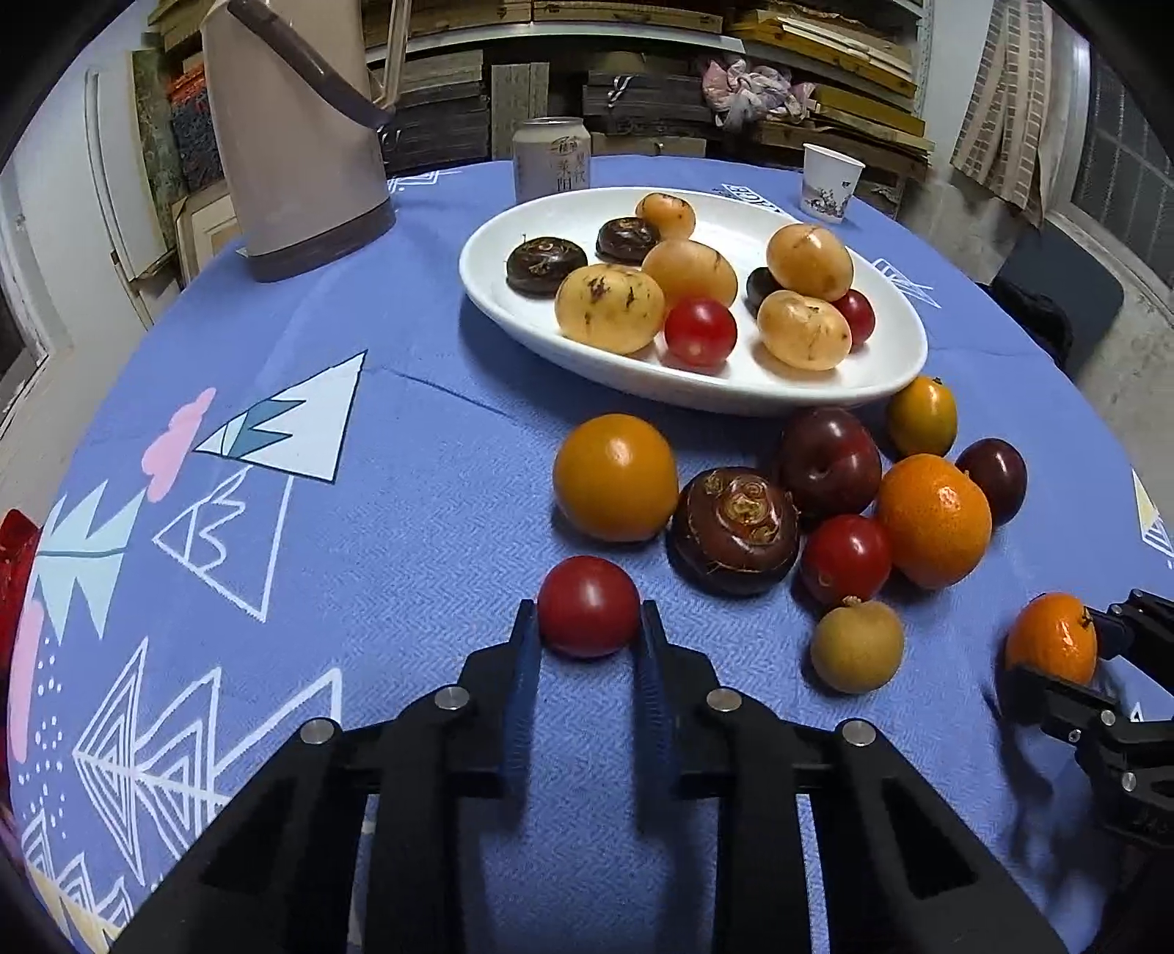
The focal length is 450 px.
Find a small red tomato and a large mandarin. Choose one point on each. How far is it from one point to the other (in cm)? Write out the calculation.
Small red tomato: at (589, 615), depth ~ 11.0 cm
Large mandarin: at (934, 519), depth ~ 10.7 cm
Offset in the image plane ~ 10.7 cm
Depth offset = 11.0 - 10.7 = 0.3 cm
Straight-line distance = sqrt(offset in the image plane**2 + depth offset**2) = sqrt(10.7**2 + 0.3**2) = 10.7 cm
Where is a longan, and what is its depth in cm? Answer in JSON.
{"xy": [857, 644], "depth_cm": 10.3}
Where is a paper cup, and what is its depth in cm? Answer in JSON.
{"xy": [830, 182], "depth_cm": 34.5}
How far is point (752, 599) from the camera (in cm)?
13.4
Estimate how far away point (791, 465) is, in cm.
13.7
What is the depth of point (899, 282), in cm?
29.7
